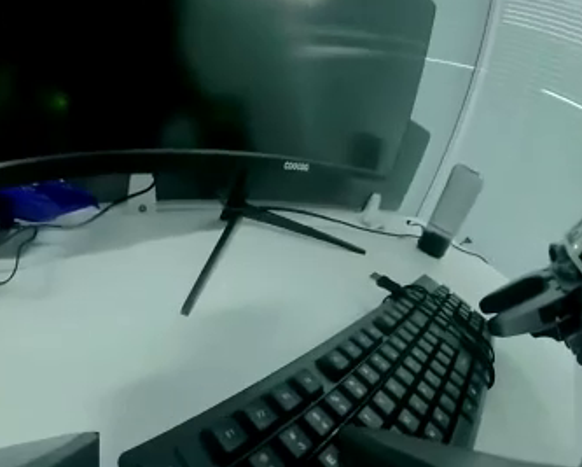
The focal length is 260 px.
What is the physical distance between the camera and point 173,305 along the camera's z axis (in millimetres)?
206

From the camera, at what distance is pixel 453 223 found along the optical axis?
0.567m

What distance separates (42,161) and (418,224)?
887 millimetres

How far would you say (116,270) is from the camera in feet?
0.731

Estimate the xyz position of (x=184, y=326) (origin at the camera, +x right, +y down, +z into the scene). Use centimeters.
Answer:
(-8.4, 7.2, 18.9)

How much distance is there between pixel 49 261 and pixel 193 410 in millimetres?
219

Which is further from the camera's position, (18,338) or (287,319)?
(287,319)

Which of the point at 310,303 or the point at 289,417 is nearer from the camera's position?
the point at 289,417

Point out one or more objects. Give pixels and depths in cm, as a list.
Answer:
- keyboard [353,401]: 13.3 cm

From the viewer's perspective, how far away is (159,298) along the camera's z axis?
8.23 inches

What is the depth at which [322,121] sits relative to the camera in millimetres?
320

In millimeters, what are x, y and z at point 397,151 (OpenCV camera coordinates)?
(202, -159, 518)

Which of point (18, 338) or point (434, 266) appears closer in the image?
point (18, 338)

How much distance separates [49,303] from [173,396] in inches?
5.52

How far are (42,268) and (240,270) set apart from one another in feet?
0.693

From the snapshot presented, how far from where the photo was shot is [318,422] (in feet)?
0.366

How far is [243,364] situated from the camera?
17.5cm

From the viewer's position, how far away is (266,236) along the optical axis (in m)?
0.384
